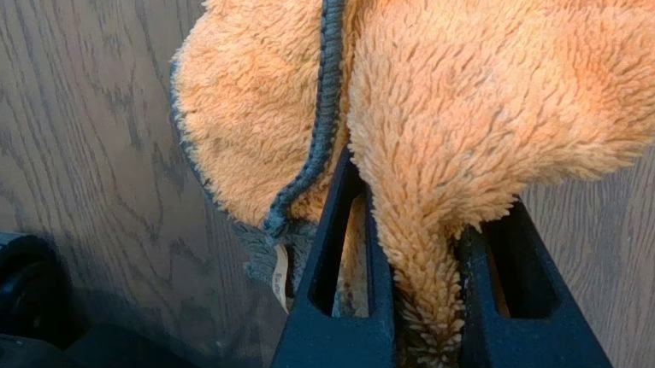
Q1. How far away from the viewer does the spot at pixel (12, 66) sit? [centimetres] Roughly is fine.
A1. That's 49 centimetres.

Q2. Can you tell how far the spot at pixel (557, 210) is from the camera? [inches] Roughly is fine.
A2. Maybe 19 inches.

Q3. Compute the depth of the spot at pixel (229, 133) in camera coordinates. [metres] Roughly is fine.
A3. Close to 0.13 metres.

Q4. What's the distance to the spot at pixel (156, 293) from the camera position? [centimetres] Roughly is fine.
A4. 56 centimetres.

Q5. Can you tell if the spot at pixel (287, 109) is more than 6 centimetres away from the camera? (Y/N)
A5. Y

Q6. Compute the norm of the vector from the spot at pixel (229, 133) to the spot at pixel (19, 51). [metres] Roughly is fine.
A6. About 0.44 metres, straight-line.

